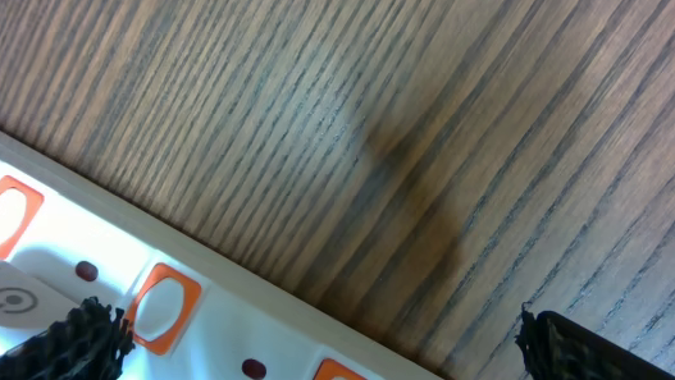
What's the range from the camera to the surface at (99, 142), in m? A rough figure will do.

That's 0.14 m.

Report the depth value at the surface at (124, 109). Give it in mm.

The depth is 135 mm.

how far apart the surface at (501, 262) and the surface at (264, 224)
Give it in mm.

Estimated: 74 mm.

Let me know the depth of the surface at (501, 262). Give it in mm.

The depth is 125 mm.

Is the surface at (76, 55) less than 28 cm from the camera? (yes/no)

Yes

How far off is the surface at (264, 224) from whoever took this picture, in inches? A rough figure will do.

Close to 5 in.

